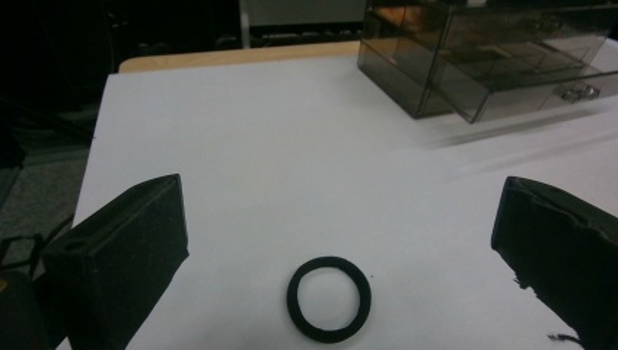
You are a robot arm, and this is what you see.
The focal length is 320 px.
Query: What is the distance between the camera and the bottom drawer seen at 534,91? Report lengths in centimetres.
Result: Approximately 26.2 centimetres.
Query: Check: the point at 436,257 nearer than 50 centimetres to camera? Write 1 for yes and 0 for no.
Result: 1
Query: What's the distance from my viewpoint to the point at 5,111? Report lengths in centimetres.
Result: Approximately 115.5 centimetres.
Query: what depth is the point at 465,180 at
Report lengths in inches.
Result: Approximately 10.4 inches.
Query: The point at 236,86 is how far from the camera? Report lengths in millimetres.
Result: Approximately 362 millimetres.
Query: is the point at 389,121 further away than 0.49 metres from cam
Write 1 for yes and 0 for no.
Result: 0
